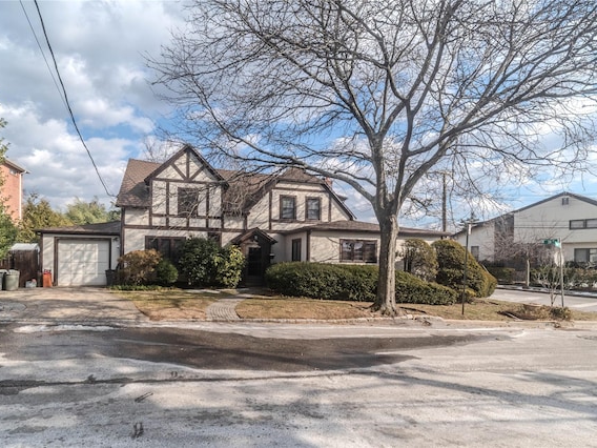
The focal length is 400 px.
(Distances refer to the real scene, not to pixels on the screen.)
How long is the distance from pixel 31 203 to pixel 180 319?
3131 centimetres

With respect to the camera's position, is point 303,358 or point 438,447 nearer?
point 438,447

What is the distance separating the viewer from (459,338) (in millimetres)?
10547

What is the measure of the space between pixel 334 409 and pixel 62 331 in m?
7.60

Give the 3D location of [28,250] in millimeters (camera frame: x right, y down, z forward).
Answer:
(-12944, 1287, 19816)

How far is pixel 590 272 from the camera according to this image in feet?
91.4

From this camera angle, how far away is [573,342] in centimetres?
1038

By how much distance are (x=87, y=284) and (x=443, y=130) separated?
59.1 feet

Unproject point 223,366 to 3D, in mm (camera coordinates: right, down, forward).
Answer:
(-1254, 2383, 6786)

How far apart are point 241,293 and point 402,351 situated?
10.5 meters

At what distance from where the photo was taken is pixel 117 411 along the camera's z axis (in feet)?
15.1

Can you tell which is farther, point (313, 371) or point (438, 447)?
point (313, 371)

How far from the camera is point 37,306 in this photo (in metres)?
12.9

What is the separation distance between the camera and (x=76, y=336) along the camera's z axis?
29.9 ft

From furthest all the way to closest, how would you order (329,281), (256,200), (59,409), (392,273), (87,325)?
(256,200), (329,281), (392,273), (87,325), (59,409)

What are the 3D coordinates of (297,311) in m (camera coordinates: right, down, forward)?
(-0.01, 2.82, 12.93)

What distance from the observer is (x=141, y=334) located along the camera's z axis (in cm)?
946

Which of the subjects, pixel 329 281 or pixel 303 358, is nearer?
pixel 303 358

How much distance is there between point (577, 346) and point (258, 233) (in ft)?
50.0

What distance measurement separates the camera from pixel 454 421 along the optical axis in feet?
15.0

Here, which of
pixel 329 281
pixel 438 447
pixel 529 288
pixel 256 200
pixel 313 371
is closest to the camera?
pixel 438 447

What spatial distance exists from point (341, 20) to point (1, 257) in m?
15.2

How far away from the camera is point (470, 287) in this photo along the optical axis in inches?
725
